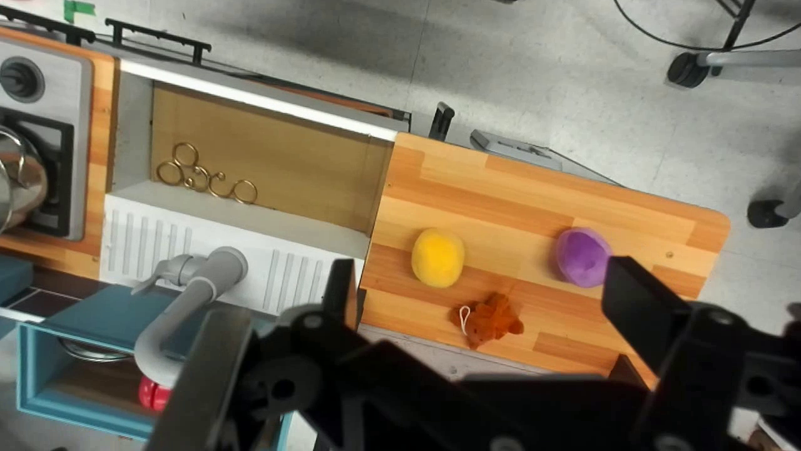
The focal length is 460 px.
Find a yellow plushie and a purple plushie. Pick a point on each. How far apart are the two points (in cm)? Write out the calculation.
Yellow plushie: at (438, 257), depth ≈ 51.0 cm
Purple plushie: at (584, 257), depth ≈ 49.0 cm
Gap across the image ≈ 15.4 cm
Depth gap = 51.0 - 49.0 = 2.0 cm
Straight-line distance = sqrt(gap across the image^2 + depth gap^2) = sqrt(15.4^2 + 2.0^2) = 15.5 cm
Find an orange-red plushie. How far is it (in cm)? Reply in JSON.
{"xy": [488, 321], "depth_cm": 54.0}
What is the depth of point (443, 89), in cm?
104.5
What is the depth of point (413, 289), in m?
0.58
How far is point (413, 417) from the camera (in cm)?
7.8
